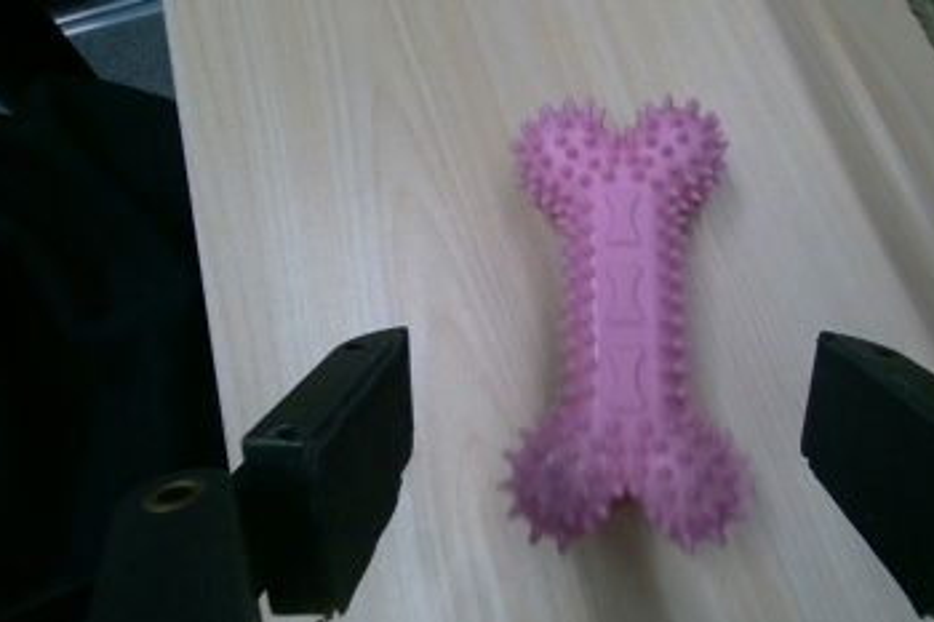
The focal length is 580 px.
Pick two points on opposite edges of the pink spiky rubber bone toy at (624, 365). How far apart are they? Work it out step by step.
True size: about 9.2 cm
Edges: (624, 132), (624, 495)
Size in the image = 495 - 132 = 363 px
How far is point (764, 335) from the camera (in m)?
0.165
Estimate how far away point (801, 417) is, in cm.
15.8
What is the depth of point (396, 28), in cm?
20.2
